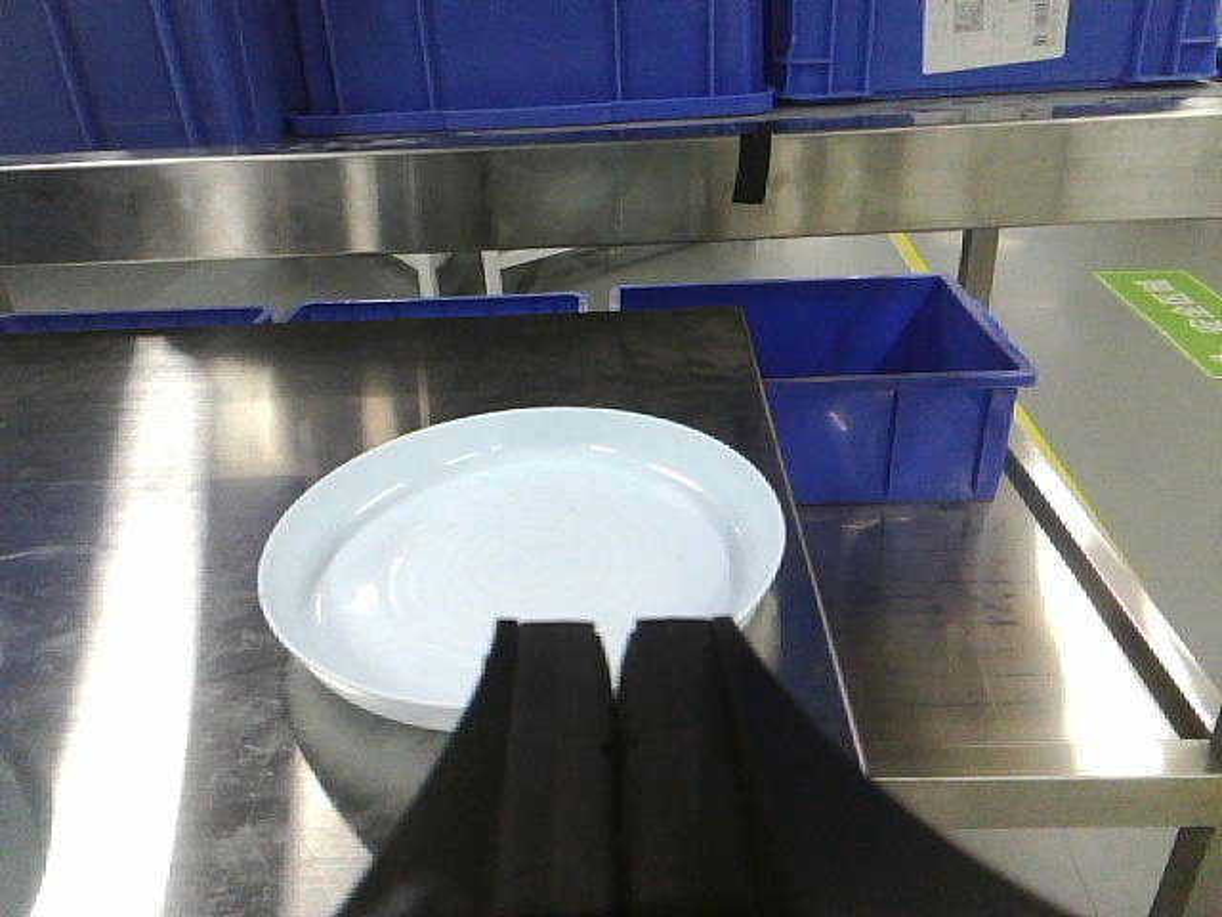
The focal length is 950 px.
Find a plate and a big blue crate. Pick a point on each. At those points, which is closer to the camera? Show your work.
Plate: at (613, 520), depth ≈ 38.4 cm
Big blue crate: at (888, 339), depth ≈ 112.9 cm
Depths: 38.4 < 112.9
Answer: plate
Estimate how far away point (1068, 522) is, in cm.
100.0
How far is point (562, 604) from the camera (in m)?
0.34
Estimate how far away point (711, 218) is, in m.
0.55
